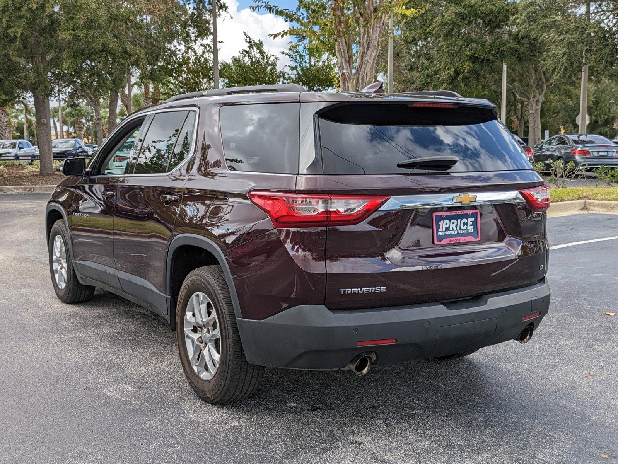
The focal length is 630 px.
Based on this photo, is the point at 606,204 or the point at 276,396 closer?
the point at 276,396

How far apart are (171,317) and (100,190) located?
158 centimetres

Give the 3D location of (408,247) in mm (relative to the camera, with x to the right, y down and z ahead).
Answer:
(519, 81, 3268)

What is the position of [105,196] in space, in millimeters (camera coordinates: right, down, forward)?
(-1665, -293, 5156)

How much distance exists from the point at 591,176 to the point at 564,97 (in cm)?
3789

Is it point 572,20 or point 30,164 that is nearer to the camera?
point 572,20

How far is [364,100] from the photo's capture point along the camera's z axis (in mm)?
3350

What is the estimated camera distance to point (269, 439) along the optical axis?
11.2ft

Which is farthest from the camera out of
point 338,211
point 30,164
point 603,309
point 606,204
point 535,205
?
point 30,164

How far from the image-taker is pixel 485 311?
11.3 feet

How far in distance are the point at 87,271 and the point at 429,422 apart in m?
3.39

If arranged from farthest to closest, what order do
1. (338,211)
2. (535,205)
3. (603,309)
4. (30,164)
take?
(30,164) > (603,309) > (535,205) > (338,211)

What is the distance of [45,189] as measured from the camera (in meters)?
20.9

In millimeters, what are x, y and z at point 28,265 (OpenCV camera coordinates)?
(-3647, 440, 8180)

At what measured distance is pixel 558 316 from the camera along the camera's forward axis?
5754 millimetres

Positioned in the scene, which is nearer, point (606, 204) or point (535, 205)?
point (535, 205)

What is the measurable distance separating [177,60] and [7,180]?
33.6 ft

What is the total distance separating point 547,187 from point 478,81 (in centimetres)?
3837

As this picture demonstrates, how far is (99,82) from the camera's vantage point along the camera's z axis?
23.2m

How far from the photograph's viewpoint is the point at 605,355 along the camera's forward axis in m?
4.74

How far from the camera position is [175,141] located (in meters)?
4.39

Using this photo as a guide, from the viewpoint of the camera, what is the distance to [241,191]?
11.4ft

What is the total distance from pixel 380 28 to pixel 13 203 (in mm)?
10837
